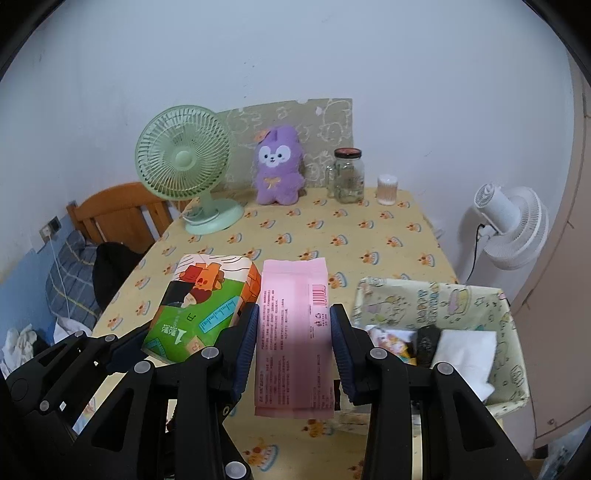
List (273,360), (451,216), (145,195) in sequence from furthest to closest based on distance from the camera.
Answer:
(145,195), (451,216), (273,360)

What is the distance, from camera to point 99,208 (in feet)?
2.647

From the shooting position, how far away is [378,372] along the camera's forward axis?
69 millimetres

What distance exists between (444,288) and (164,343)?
0.264 metres

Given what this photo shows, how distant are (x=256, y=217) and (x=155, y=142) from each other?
318 millimetres

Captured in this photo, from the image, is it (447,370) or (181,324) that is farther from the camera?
(181,324)

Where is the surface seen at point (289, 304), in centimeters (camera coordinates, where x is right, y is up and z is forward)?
(-0.2, -2.7, 11.8)

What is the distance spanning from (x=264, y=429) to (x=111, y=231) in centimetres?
117.4

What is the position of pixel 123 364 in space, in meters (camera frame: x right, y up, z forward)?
(-0.094, -0.062, 0.088)

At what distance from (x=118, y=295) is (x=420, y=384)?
55.6 centimetres

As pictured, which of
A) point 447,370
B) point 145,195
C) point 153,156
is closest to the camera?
point 447,370

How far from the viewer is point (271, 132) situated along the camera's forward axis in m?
0.576

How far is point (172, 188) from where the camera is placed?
42.7cm

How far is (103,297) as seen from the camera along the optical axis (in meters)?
0.651

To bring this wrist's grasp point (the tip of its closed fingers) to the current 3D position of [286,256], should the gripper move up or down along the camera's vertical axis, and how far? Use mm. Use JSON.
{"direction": "up", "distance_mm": 29}

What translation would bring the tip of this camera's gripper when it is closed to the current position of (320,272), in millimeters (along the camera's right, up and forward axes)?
(14, 25, 3)

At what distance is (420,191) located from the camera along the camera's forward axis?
642 mm

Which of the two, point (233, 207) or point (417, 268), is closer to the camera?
point (417, 268)

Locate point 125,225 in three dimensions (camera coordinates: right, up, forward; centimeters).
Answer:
(-78.1, 13.0, 84.4)

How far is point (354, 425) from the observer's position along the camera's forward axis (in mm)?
126

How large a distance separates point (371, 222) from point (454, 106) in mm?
479

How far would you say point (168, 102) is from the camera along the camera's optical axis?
1.769ft

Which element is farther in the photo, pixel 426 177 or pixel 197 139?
pixel 426 177

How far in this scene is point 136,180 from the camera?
28.42 inches

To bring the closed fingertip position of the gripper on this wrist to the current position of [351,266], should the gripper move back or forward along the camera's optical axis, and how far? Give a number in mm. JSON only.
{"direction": "forward", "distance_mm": 272}

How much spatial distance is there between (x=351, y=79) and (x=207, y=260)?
24.52 inches

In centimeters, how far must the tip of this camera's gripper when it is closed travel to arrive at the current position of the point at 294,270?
2.7
